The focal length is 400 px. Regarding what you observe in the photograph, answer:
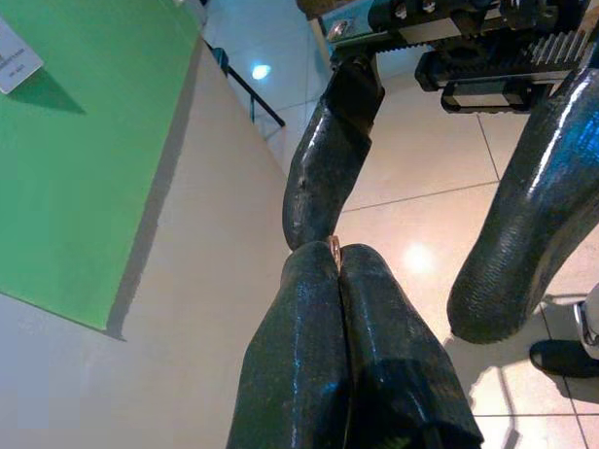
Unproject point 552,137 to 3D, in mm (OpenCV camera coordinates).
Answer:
(57, -19, 88)

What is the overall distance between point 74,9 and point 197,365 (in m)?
0.482

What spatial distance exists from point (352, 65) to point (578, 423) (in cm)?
81.7

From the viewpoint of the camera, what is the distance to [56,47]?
428 mm

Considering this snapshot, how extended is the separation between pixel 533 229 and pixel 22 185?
1.379 feet

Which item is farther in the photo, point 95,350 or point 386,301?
point 95,350

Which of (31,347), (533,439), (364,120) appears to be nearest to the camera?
(364,120)

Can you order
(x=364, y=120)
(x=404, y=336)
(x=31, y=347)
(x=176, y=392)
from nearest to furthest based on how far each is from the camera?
(x=404, y=336) < (x=364, y=120) < (x=31, y=347) < (x=176, y=392)

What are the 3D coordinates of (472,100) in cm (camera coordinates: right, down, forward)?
(5.9, -4.3, 13.5)

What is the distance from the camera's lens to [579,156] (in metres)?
0.085

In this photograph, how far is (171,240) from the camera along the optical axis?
0.568 meters

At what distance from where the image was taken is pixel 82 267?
413mm

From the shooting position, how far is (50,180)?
0.394 metres

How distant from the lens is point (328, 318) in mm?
66

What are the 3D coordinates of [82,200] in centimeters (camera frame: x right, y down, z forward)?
(-23.4, -2.6, 42.6)

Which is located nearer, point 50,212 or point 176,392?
point 50,212

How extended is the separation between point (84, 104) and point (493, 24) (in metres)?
0.460

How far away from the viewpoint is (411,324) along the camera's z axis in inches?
2.74

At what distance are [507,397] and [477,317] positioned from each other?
2.548 feet

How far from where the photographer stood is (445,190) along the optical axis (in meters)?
0.985

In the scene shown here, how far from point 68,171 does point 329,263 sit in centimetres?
42.0

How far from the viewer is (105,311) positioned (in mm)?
433

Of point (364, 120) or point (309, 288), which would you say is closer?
point (309, 288)
